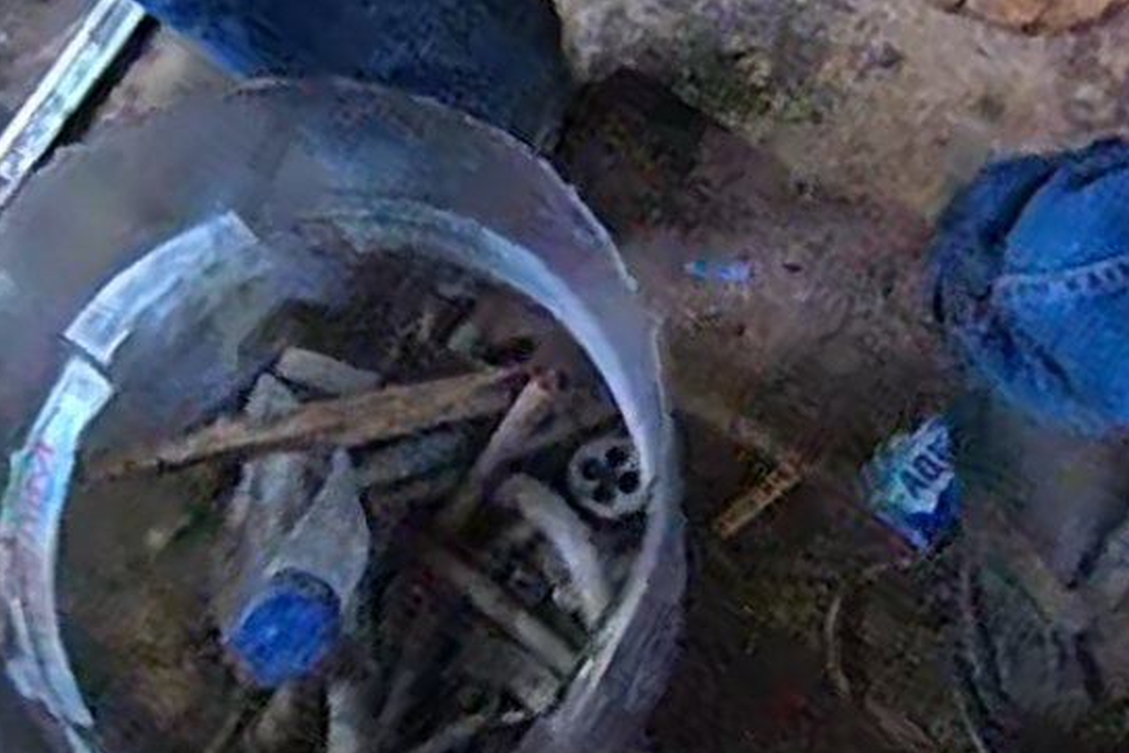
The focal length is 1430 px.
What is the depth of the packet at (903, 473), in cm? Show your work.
Endpoints: (927, 416), (926, 549)
Actual size ≈ 6.3 cm
Size in pixels = √((927 − 926)² + (549 − 416)²) = 133 px
Depth = focal length × actual size ÷ size in pixels = 1430 × 6.3 ÷ 133 = 67.7 cm
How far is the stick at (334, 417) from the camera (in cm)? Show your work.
Endpoints: (90, 473), (514, 387)
Actual size ≈ 17.0 cm
Size in pixels = √((514 − 90)² + (473 − 387)²) = 433 px
Depth = focal length × actual size ÷ size in pixels = 1430 × 17.0 ÷ 433 = 56.1 cm
